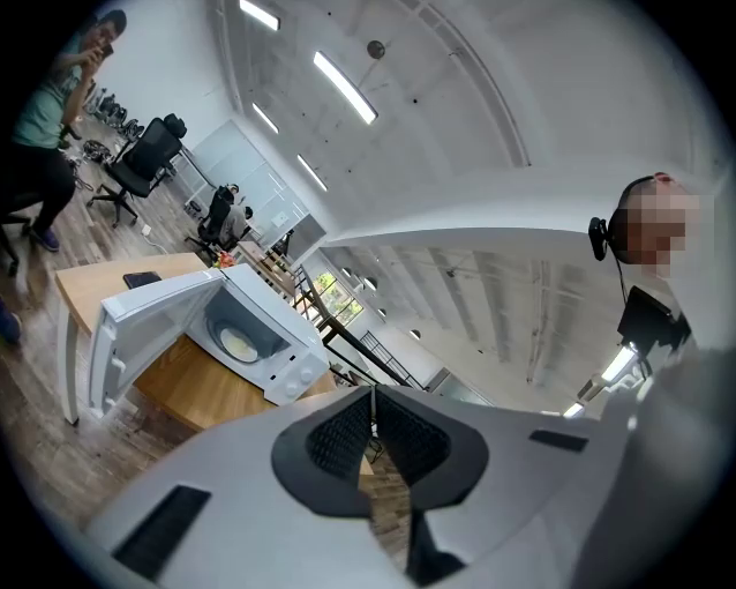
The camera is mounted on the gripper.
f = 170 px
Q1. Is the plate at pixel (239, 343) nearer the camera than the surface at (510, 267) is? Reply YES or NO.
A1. YES.

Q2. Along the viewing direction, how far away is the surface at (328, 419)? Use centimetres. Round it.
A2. I'd estimate 7 cm.

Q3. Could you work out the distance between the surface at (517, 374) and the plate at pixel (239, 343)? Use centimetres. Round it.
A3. Approximately 610 cm.

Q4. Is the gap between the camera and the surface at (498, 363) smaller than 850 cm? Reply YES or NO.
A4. YES.

